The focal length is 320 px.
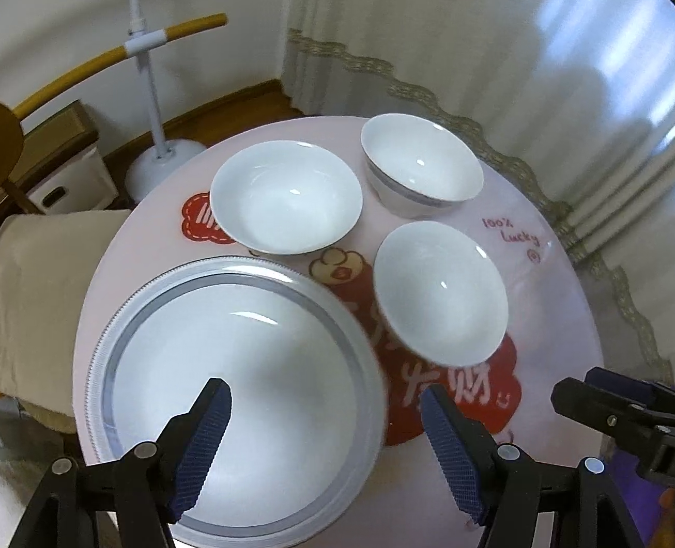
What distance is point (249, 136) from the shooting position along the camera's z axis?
0.37 metres

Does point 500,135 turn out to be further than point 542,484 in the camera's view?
Yes

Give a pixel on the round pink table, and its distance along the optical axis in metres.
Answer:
(547,272), 0.366 metres

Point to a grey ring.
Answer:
[241,396]

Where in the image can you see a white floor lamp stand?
[152, 149]

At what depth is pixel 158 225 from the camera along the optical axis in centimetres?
29.2

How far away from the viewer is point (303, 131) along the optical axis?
15.46 inches

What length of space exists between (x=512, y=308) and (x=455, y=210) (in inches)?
5.25

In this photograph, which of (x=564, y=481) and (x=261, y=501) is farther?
(x=261, y=501)

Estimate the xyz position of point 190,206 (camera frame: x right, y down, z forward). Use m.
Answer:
(-0.152, -0.073, 0.309)

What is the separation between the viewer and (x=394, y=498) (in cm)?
21.8

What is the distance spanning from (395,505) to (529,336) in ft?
0.76

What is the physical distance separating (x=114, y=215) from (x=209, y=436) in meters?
0.70

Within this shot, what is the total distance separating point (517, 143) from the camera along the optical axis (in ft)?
2.61

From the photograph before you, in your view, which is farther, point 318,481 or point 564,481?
point 318,481

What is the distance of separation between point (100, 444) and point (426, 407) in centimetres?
22.9

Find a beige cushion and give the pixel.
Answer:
(39,262)

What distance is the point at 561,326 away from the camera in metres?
0.33

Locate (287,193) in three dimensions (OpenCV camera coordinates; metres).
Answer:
(-0.052, -0.085, 0.332)

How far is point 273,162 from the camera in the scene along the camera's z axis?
0.31 metres

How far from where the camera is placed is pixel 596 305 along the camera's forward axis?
2.582 ft
